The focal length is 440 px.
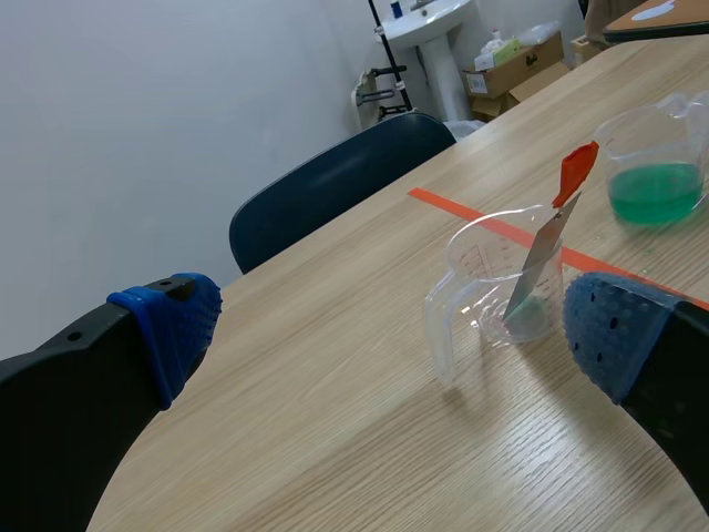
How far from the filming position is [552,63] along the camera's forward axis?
2255mm

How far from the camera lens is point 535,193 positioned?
1.764 feet

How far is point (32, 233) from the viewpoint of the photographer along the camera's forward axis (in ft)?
2.395

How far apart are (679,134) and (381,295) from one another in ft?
1.080

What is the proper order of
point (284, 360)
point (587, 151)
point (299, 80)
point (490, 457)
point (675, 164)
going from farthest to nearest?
point (299, 80)
point (284, 360)
point (675, 164)
point (490, 457)
point (587, 151)

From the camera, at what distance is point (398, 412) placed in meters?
0.365

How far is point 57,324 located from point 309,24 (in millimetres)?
1780

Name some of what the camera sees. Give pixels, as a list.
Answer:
- clear cup (493, 282)

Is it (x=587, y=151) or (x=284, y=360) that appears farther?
(x=284, y=360)

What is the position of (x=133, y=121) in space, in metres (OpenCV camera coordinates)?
(-0.555, -0.379, 1.068)

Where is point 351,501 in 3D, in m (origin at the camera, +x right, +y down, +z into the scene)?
(-0.005, 0.168, 0.321)

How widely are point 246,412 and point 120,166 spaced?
81.1 centimetres

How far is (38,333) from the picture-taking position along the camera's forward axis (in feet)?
2.190

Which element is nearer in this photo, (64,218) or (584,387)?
(584,387)

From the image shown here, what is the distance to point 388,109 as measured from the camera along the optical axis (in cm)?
241.1

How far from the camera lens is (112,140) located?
1.006m

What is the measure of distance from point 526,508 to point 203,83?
1.374 metres

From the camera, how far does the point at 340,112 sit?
214.7cm
